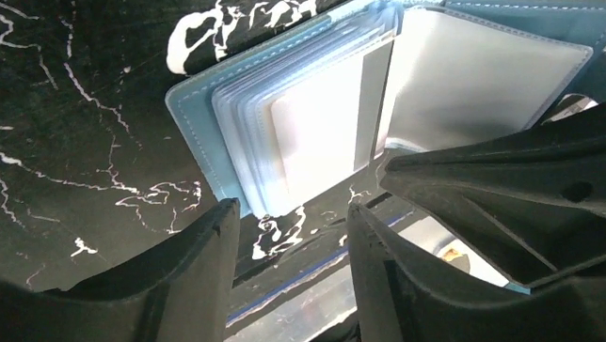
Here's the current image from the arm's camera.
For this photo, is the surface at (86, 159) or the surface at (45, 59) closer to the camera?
surface at (45, 59)
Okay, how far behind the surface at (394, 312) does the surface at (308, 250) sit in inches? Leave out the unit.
10.4
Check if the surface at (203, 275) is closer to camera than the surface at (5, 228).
yes
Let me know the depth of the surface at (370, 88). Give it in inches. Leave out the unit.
6.0
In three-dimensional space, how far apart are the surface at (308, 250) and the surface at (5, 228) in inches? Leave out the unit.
9.5
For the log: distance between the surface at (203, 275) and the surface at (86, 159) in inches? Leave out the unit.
2.3
